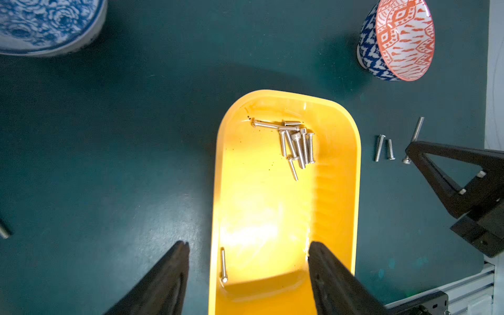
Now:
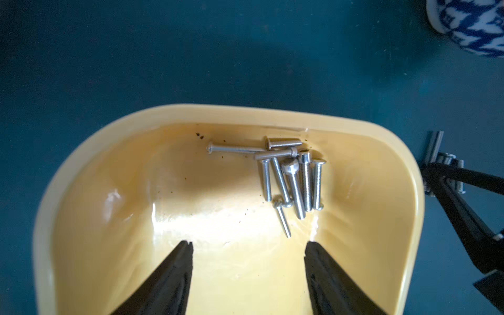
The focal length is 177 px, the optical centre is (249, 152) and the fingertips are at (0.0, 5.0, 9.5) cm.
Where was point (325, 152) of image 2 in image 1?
[314, 128]
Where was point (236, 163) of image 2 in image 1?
[266, 134]
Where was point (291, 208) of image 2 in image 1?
[297, 161]
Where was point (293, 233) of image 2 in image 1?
[299, 177]
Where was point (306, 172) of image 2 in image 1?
[304, 139]
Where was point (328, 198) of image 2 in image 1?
[317, 156]
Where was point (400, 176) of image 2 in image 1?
[351, 133]
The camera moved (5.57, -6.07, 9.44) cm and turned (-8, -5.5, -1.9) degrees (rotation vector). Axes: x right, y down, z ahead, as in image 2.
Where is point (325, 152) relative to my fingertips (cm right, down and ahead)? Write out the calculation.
In image 1: (314, 128)
Lens distortion: small
With the camera's turn undone = (314, 128) rotated by (8, 5.5, 1.9) degrees = (338, 103)
Shift in y = 103 - 152 = -49 px
Pixels from centre = 103 - 152 = -49 px
Depth = (focal length * move down - pixels from centre * move ahead) / shift = (177 * (-6.07) - (-49) * 9.44) / (-49) = (-1074.39 - (-462.56)) / (-49) = -611.83 / (-49) = 12.5 cm
Right of the camera = (x - centre x) * depth / focal length = (325 - 249) * 12.5 / 177 = 5.4 cm
Down from the camera = (y - centre y) * depth / focal length = (152 - 152) * 12.5 / 177 = 0.0 cm
From the fingertips = (right, down, depth) - fingertips = (5.4, 0.0, 12.5) - (0.0, 5.0, 9.5) = (5.4, -5.0, 3.0) cm
Between the fingers? no
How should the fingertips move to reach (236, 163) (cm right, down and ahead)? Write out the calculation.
In image 1: (266, 134)
Lens distortion: small
With the camera's turn undone = (266, 134) rotated by (8, 5.5, 1.9) degrees = (285, 109)
Shift in y = 109 - 163 = -54 px
Pixels from centre = 109 - 152 = -43 px
Depth = (focal length * move down - pixels from centre * move ahead) / shift = (177 * (-6.07) - (-43) * 9.44) / (-54) = (-1074.39 - (-405.92)) / (-54) = -668.47 / (-54) = 12.4 cm
Right of the camera = (x - centre x) * depth / focal length = (236 - 249) * 12.4 / 177 = -0.9 cm
Down from the camera = (y - centre y) * depth / focal length = (163 - 152) * 12.4 / 177 = 0.8 cm
From the fingertips = (right, down, depth) - fingertips = (-0.9, 0.8, 12.4) - (0.0, 5.0, 9.5) = (-0.9, -4.2, 2.9) cm
Between the fingers? no
